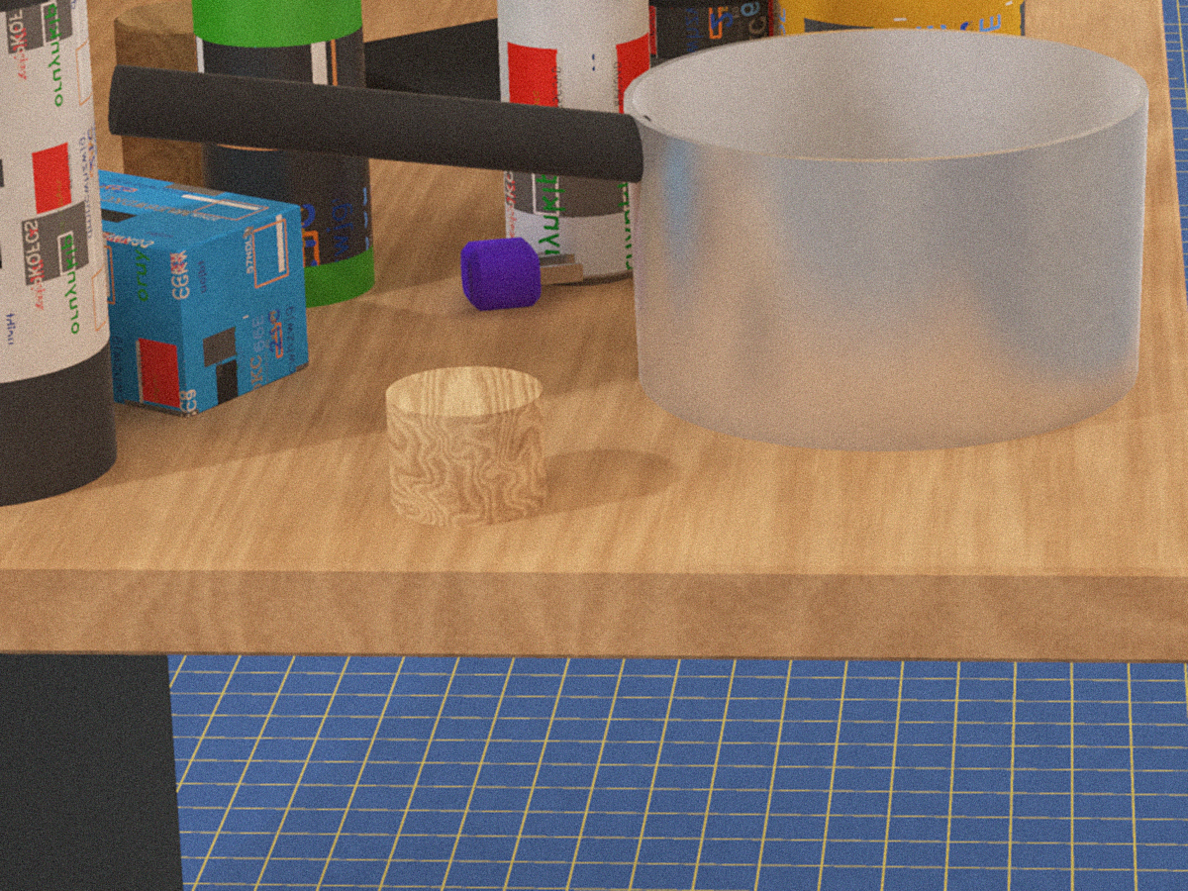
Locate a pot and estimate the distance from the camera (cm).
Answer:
[804,245], 139.3 cm

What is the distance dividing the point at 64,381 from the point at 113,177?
0.518 feet

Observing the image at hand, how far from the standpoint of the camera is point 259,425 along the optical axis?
4.772ft

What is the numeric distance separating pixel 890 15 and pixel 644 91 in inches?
4.68

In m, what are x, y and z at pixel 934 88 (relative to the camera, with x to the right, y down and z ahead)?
(0.116, -0.122, 1.538)

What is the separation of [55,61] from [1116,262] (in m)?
0.341

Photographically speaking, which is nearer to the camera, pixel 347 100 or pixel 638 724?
pixel 347 100

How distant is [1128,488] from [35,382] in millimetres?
337

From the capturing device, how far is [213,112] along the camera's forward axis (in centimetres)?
139.6

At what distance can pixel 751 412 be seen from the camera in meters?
1.422

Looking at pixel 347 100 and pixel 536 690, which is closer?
pixel 347 100

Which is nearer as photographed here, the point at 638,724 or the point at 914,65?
the point at 914,65

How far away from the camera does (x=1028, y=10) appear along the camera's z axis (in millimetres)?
1954

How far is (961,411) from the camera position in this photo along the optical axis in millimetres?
1408

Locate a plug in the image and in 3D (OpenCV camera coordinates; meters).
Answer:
[512,272], at (-0.028, -0.060, 1.555)

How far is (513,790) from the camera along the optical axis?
3.488 meters

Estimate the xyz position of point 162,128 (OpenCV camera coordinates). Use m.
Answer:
(-0.134, -0.099, 1.396)

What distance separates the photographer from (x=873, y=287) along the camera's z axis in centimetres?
139.2

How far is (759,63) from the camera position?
1529 mm
